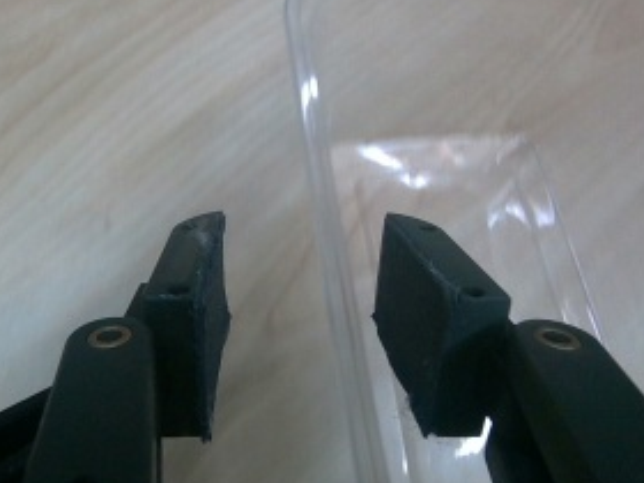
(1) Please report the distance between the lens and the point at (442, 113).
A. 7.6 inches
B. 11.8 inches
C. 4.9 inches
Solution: A
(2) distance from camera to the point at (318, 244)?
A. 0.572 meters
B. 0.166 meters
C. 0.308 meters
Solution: B
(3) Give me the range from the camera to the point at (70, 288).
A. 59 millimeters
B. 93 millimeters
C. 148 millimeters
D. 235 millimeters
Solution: C
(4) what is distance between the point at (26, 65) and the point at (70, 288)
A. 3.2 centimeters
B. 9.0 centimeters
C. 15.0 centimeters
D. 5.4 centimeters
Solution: B
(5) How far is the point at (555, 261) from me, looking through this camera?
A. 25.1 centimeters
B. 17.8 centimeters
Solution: B
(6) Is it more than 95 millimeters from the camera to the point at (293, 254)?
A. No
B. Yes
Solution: B
